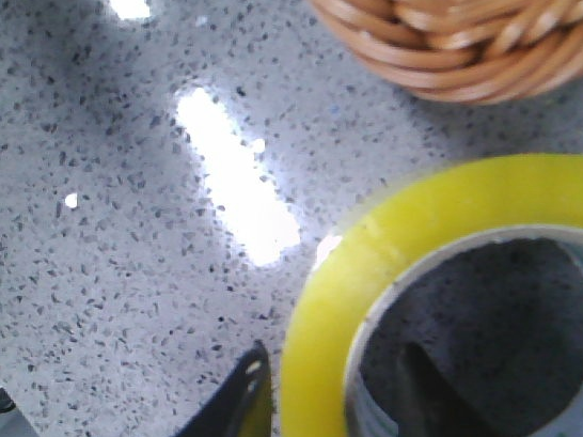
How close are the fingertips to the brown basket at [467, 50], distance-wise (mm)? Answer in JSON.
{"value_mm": 74}

